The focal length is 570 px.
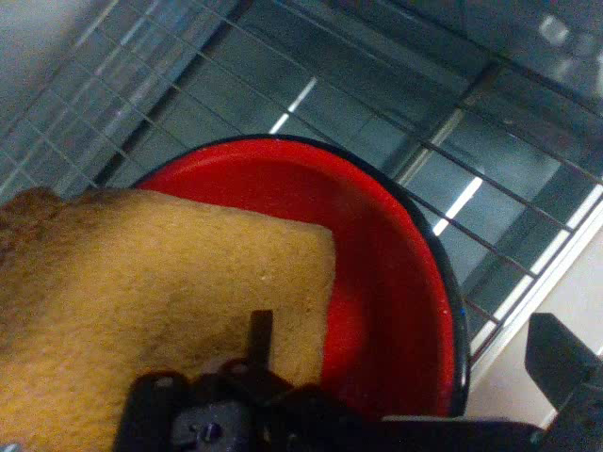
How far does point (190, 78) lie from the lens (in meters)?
0.42

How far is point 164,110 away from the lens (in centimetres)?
42.2

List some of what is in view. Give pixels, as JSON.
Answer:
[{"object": "wire rack", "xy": [377, 121]}, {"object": "red bowl", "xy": [396, 311]}]

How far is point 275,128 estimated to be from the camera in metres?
0.39

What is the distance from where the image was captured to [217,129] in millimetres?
404
